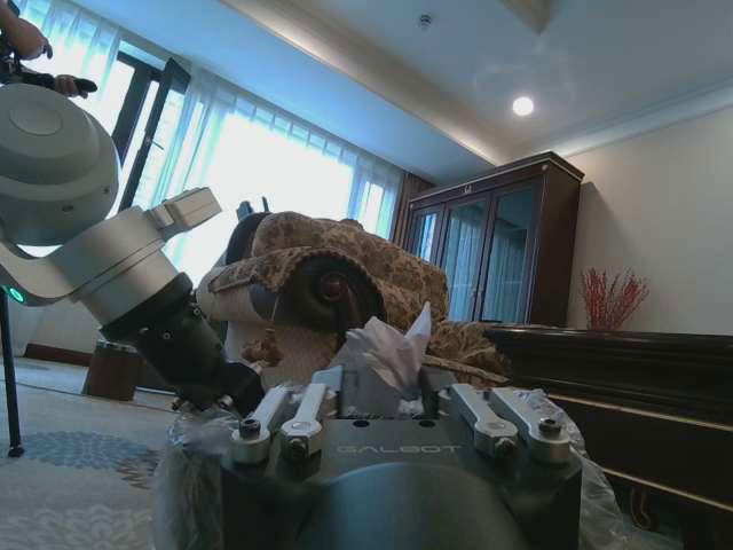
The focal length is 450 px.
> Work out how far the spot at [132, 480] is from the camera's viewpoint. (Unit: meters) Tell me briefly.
Roughly 1.1 meters from the viewpoint.
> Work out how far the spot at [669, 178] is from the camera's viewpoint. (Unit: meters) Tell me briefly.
Roughly 2.8 meters from the viewpoint.
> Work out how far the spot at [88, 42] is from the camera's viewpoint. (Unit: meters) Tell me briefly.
Roughly 3.1 meters from the viewpoint.
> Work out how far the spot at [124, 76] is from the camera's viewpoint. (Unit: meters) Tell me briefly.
Roughly 3.4 meters from the viewpoint.
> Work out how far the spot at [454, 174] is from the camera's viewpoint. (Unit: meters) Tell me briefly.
Roughly 4.3 meters from the viewpoint.
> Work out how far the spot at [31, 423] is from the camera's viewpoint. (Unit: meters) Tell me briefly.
Roughly 1.4 meters from the viewpoint.
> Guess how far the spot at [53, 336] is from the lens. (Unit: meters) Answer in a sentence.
It's 3.0 meters away.
